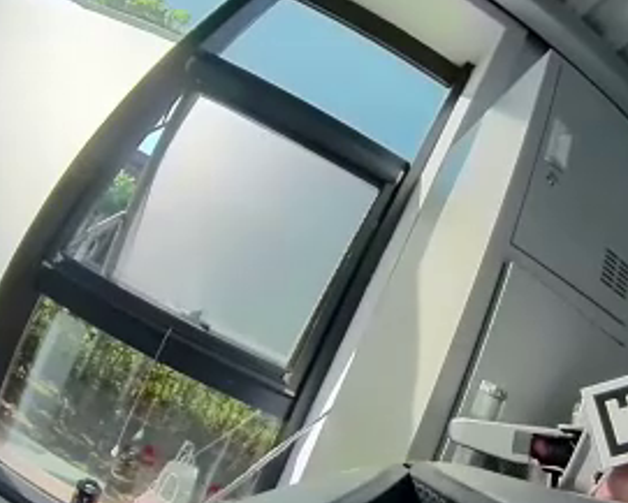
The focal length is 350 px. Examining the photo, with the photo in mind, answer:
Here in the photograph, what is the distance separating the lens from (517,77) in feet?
3.683

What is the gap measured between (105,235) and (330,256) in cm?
78.9

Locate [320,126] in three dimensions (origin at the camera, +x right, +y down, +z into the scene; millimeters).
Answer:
(15, -440, 1227)

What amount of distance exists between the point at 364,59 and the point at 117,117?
99.6cm

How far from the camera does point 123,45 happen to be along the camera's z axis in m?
1.267

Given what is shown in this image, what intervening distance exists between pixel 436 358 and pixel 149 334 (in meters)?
0.851

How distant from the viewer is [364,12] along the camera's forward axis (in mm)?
1453

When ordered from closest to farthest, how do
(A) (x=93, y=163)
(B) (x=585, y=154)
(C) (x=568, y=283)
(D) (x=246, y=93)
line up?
(C) (x=568, y=283) → (B) (x=585, y=154) → (A) (x=93, y=163) → (D) (x=246, y=93)

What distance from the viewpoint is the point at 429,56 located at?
4.731 feet

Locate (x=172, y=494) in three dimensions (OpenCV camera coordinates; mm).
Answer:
(-457, 698, 896)

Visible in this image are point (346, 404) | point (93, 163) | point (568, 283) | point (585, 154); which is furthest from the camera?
point (93, 163)

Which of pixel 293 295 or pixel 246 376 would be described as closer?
pixel 246 376

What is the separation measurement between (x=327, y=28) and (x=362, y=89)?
367 millimetres

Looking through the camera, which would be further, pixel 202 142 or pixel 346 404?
pixel 202 142

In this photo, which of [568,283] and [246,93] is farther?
[246,93]

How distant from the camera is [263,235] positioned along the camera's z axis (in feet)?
4.107

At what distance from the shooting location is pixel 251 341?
47.08 inches

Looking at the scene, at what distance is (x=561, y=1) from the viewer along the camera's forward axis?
113.8 cm

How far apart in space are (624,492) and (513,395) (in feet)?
0.617

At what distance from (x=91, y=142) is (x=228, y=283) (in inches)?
25.01

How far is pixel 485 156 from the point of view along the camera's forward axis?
0.569m

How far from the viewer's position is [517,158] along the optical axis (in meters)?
0.431

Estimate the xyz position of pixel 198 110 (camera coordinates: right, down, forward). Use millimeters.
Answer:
(-445, -531, 1317)
